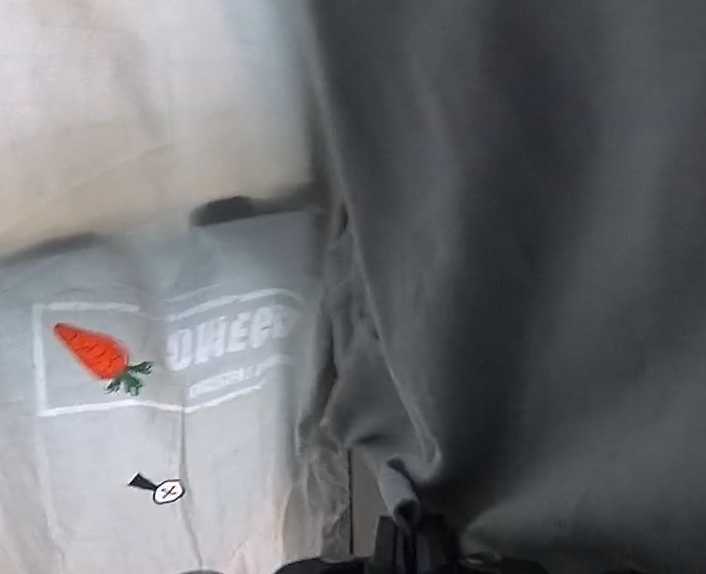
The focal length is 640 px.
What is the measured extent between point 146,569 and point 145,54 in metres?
0.408

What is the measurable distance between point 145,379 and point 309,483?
18.1 cm

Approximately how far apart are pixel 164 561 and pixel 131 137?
0.358m

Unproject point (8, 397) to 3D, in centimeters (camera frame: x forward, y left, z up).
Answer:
(34.4, 21.0, -5.9)

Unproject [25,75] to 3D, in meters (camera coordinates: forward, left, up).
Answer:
(0.256, 0.150, 0.100)

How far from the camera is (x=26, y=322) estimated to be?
32.5cm

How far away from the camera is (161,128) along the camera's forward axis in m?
0.292

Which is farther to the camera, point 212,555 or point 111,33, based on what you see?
point 212,555

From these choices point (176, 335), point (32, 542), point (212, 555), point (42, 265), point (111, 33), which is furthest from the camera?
point (212, 555)

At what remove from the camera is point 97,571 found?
0.465 m

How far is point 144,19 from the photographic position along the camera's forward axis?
260 mm

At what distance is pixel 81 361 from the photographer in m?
0.351

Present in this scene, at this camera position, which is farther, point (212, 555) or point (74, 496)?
point (212, 555)

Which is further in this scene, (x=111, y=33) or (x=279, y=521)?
(x=279, y=521)

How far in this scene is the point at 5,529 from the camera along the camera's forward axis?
404 millimetres

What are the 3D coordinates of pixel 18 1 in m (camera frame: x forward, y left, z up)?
(0.235, 0.149, 0.130)

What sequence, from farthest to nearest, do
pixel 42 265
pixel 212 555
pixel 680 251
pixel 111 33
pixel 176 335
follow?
pixel 212 555, pixel 176 335, pixel 42 265, pixel 111 33, pixel 680 251

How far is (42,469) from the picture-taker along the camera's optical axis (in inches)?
15.14

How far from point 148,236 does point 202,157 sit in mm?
51

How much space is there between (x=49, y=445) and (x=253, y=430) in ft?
0.470

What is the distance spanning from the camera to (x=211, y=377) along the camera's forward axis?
15.43 inches

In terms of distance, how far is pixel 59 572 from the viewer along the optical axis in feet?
1.476

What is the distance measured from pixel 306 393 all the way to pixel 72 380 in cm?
16.1
